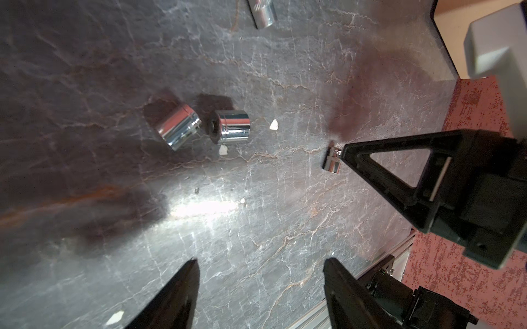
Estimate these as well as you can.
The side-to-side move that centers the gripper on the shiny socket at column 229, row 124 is two centimetres to the left.
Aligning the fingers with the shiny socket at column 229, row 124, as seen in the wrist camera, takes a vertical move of six centimetres up.
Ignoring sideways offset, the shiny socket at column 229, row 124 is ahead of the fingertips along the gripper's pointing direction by four centimetres.
